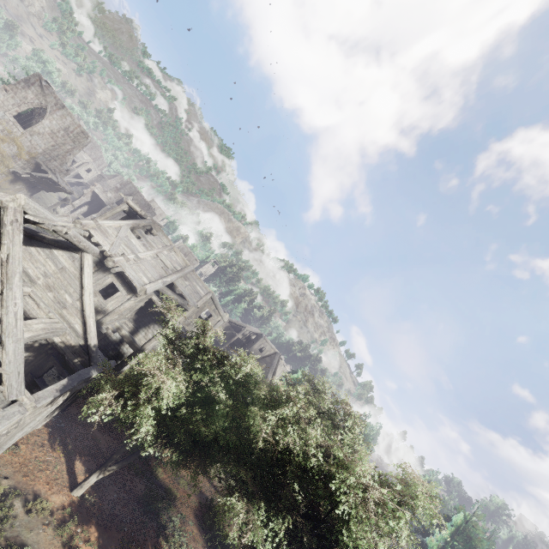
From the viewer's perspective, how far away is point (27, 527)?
8.00 m

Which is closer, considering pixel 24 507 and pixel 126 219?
pixel 24 507

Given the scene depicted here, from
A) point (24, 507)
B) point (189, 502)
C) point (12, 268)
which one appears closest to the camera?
point (12, 268)

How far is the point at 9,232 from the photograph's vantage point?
743 centimetres

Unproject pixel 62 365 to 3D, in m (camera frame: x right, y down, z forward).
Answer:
(-8.82, 3.80, 11.41)

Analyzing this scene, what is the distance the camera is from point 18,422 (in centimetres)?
729

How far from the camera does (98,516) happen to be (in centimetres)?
964

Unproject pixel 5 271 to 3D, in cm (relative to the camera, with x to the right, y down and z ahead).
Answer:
(-716, -8, 730)

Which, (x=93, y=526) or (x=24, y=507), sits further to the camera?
(x=93, y=526)

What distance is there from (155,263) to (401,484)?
1652 centimetres

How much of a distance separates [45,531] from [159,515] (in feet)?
15.1

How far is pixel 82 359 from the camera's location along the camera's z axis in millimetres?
11484

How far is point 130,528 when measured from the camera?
1002 centimetres

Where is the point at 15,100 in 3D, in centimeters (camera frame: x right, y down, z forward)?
(-2317, -1551, 2452)

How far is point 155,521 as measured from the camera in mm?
11203

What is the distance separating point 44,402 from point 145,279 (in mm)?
8957

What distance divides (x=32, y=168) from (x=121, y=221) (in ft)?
56.1

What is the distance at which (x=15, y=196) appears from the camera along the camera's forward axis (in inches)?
307

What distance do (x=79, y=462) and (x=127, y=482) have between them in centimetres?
237

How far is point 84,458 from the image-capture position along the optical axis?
1175 cm

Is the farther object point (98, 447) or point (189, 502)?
point (189, 502)

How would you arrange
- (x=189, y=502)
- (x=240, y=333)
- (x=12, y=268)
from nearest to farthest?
1. (x=12, y=268)
2. (x=189, y=502)
3. (x=240, y=333)

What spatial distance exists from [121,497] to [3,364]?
7.94m
